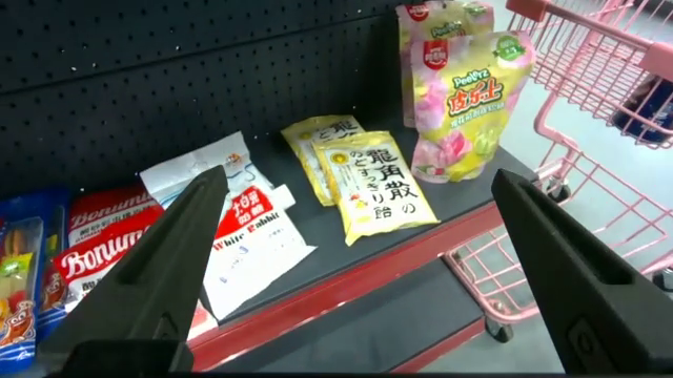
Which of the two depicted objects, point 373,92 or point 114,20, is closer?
point 114,20

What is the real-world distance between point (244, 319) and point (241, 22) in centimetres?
38.3

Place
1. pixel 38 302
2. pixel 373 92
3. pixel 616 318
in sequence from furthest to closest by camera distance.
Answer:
1. pixel 373 92
2. pixel 38 302
3. pixel 616 318

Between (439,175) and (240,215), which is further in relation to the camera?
(439,175)

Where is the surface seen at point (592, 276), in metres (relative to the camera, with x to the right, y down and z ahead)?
(0.061, 0.019, 0.081)

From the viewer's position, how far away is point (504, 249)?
109.5 cm

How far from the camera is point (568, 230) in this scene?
9.7 centimetres

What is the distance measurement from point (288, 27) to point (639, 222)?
4.591 feet

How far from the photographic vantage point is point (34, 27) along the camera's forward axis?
14.78 inches

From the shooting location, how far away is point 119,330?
0.068m

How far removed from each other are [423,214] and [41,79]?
0.498 m

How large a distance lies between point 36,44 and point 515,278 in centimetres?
114.0

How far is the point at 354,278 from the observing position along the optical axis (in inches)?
17.47

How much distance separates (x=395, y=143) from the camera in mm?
585

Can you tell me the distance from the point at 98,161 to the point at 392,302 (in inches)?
25.54

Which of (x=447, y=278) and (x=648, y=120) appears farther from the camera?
(x=447, y=278)

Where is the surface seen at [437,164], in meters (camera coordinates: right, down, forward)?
(0.152, -0.047, 0.507)

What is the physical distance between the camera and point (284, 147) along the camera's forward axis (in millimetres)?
587

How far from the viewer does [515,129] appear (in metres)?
1.524

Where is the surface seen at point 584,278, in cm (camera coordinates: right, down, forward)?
(5.9, 1.9, 8.1)

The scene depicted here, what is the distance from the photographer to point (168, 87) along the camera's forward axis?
47.9 centimetres

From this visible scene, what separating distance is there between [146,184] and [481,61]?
459 mm

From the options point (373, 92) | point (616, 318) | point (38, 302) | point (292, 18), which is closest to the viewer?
point (616, 318)
